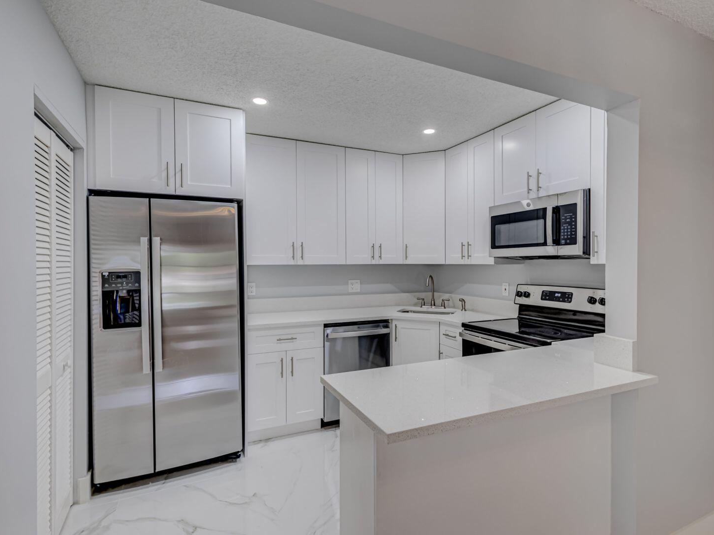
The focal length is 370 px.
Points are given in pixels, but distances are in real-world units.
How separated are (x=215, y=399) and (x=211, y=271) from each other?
33.7 inches

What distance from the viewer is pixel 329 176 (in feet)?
11.1

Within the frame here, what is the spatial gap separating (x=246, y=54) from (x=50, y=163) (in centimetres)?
105

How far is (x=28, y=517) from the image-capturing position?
1241 mm

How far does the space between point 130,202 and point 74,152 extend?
1.27 feet

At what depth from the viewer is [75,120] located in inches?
78.1

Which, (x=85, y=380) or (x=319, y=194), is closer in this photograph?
(x=85, y=380)

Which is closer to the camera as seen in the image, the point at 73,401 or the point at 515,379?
the point at 515,379

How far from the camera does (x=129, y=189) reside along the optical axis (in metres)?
2.31

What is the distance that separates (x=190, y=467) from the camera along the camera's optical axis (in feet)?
8.21

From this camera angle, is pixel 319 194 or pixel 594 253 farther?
pixel 319 194

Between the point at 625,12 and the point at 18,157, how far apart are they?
2.25 meters

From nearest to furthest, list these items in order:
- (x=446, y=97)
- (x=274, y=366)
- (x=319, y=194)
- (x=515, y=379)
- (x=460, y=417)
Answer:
(x=460, y=417) → (x=515, y=379) → (x=446, y=97) → (x=274, y=366) → (x=319, y=194)

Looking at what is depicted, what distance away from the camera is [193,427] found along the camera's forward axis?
243 cm

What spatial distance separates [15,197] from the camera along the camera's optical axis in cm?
119

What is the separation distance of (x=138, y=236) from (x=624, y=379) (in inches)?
101

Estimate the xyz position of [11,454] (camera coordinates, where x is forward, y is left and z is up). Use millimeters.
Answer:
(1126, 1041, -563)

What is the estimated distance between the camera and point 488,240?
9.86 feet

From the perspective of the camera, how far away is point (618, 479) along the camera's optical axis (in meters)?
1.54

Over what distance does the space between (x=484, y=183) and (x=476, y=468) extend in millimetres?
2336

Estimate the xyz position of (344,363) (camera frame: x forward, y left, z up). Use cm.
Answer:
(308, 10, -80)

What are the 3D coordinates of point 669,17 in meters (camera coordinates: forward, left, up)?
(1.54, -1.31, 1.05)

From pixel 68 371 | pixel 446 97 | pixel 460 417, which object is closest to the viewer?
pixel 460 417
